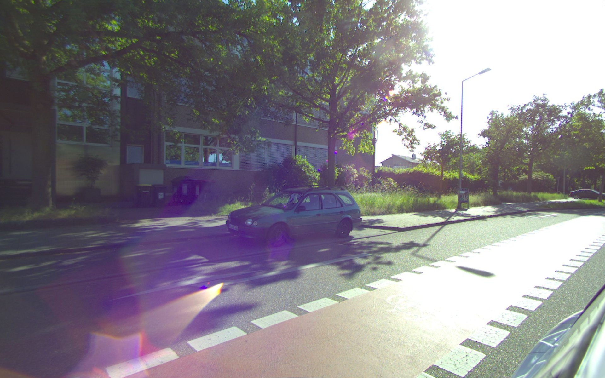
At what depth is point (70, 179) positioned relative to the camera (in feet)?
51.5

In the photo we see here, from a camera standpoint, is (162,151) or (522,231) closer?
(522,231)

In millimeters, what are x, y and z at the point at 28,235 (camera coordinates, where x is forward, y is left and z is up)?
(7397, 6394, -1135)

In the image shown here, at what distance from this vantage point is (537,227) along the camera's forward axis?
11.8 meters

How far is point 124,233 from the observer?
8027 millimetres

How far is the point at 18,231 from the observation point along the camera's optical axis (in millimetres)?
7760

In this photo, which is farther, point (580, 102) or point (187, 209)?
point (580, 102)

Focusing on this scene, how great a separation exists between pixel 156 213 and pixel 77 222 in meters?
3.43

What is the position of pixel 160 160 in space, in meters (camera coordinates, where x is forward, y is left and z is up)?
(18.58, 8.20, 1.44)

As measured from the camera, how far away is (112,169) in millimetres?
16890

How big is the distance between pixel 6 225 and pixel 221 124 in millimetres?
5855

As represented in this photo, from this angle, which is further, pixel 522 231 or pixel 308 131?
pixel 308 131

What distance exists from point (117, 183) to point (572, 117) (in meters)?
44.6

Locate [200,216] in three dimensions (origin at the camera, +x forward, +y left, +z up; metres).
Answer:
(11.76, 3.69, -1.13)

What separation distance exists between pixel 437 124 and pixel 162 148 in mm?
15460

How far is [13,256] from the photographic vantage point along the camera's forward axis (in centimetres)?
595

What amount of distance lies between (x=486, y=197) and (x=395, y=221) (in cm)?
1628

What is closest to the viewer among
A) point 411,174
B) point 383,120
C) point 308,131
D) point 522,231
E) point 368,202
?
point 522,231

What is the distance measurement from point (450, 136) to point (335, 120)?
41.5 ft

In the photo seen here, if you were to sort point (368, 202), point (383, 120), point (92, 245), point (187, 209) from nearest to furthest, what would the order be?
1. point (92, 245)
2. point (187, 209)
3. point (368, 202)
4. point (383, 120)

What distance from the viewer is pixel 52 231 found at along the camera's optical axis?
26.1 feet

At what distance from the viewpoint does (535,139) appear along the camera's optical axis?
121 ft

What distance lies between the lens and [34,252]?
6.14 metres
